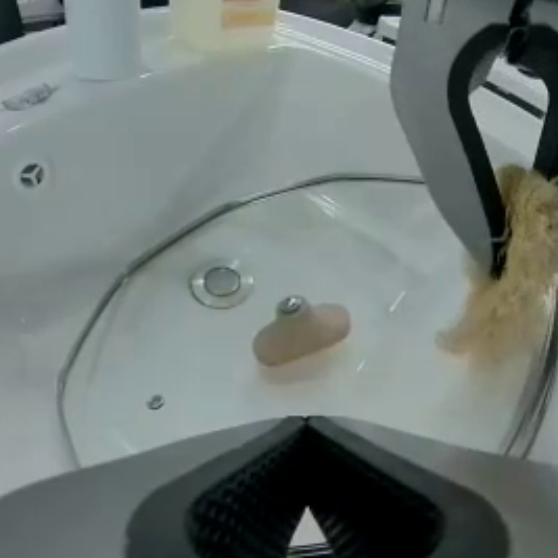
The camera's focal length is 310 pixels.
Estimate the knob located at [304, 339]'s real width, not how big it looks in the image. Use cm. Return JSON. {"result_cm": 4.9}
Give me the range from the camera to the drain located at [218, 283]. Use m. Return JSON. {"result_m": 0.297}
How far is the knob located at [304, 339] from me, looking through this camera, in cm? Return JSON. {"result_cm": 23.1}
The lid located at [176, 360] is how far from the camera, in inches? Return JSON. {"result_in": 9.4}
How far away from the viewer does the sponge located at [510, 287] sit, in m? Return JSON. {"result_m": 0.094}
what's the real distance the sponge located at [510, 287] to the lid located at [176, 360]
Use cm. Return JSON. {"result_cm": 23.5}
